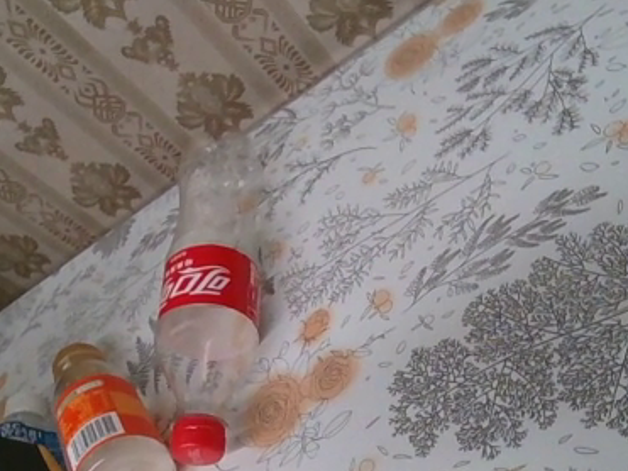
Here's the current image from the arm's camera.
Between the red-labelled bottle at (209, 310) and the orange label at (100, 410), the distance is 0.090 meters.
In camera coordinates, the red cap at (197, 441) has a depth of 0.353 meters.
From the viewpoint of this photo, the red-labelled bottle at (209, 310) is 0.382 meters away.
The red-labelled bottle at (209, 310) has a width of 0.058 meters.
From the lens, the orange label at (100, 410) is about 0.395 meters away.
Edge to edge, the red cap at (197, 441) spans 0.029 meters.
